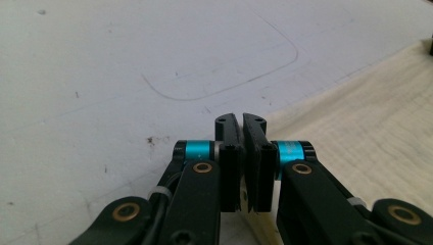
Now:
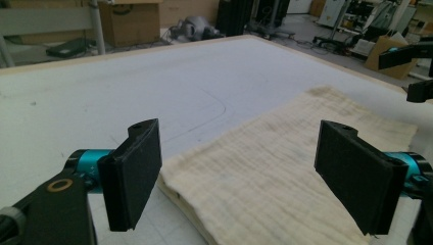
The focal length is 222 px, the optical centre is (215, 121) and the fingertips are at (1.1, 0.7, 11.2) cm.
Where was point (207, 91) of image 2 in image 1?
[274, 24]
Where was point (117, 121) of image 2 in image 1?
[153, 55]
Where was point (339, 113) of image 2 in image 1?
out of view
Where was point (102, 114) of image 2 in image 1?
[132, 41]
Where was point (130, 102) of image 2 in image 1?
[169, 28]
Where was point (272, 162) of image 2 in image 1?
[379, 159]
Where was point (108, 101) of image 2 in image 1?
[141, 23]
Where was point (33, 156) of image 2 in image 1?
[38, 91]
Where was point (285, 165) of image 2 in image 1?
[399, 167]
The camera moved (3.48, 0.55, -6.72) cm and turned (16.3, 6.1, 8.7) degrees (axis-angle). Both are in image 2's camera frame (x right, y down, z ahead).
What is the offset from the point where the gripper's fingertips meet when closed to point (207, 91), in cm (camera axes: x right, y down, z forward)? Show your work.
Same point in image 1: (274, 24)
Lens distortion: small
Without the rotation = (274, 24) rotated by (-16.3, -6.1, -8.7) degrees = (236, 88)
Shift in x = 236 − 207 = 29 px
Pixels from centre = 236 − 215 = 21 px
Depth = (focal length × move right − pixels from centre × move ahead) / shift = (222 × 3.48 − 21 × (-6.72)) / 29 = (772.56 − (-141.12)) / 29 = 913.68 / 29 = 31.5 cm
Right of the camera = (x − centre x) × depth / focal length = (207 − 215) × 31.5 / 222 = -1.1 cm
Down from the camera = (y − centre y) × depth / focal length = (91 − 121) × 31.5 / 222 = -4.3 cm
Offset = (right, down, depth) − fingertips = (-1.1, -4.3, 31.5) − (1.1, 0.7, 11.2) = (-2.2, -5.0, 20.3) cm
Would closing now pinch that exact spot? no
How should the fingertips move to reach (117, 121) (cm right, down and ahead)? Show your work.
Same point in image 1: (153, 55)
Lens distortion: small
Without the rotation = (153, 55) rotated by (-16.3, -6.1, -8.7) degrees = (125, 130)
Shift in y = 130 − 121 = 9 px, too small to triangulate
Depth ≈ 23.7 cm
Right of the camera = (x − centre x) × depth / focal length = (117 − 215) × 23.7 / 222 = -10.5 cm
Down from the camera = (y − centre y) × depth / focal length = (121 − 121) × 23.7 / 222 = 0.0 cm
Offset = (right, down, depth) − fingertips = (-10.5, 0.0, 23.7) − (1.1, 0.7, 11.2) = (-11.6, -0.7, 12.5) cm
Would closing now pinch that exact spot? no
